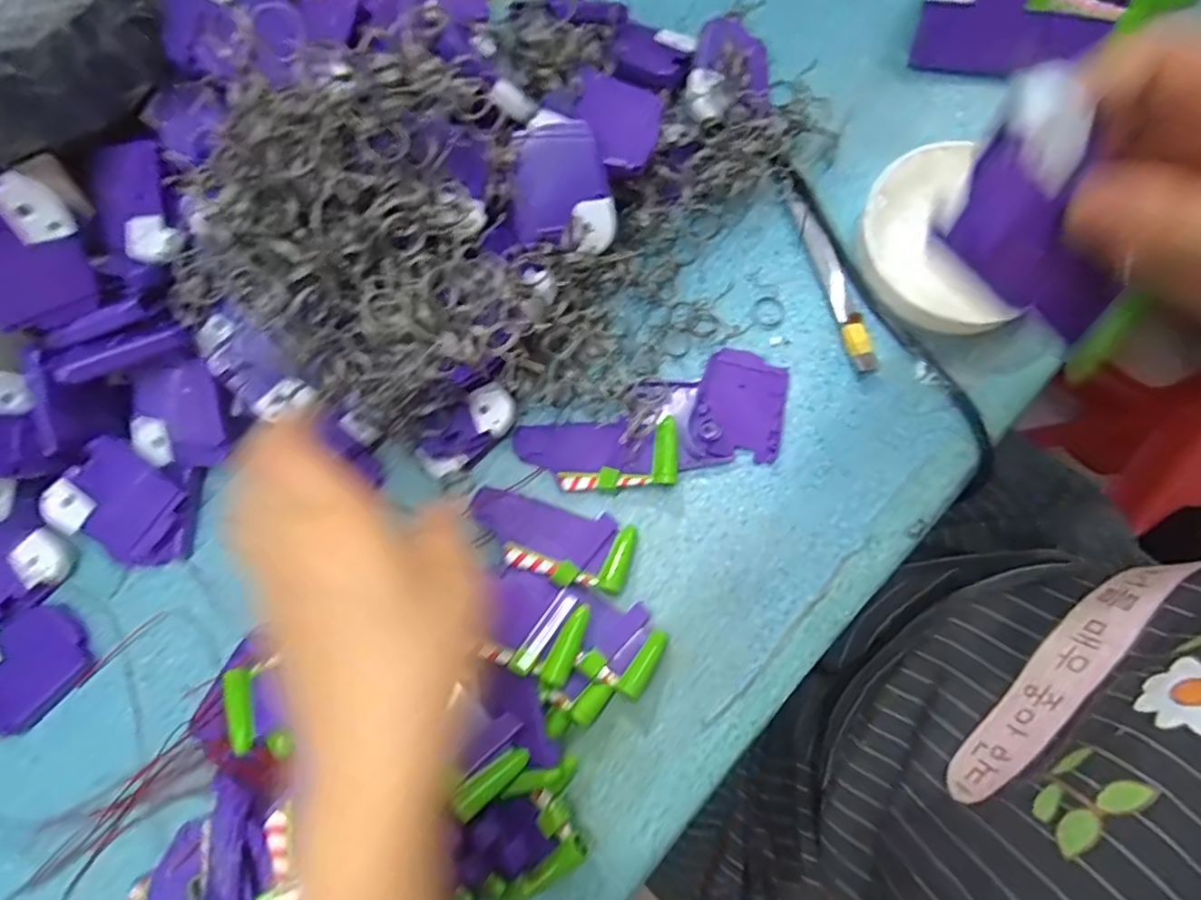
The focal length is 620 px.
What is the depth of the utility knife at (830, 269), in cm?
35.5
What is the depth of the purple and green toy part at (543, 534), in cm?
32.9
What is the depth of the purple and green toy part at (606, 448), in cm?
33.8
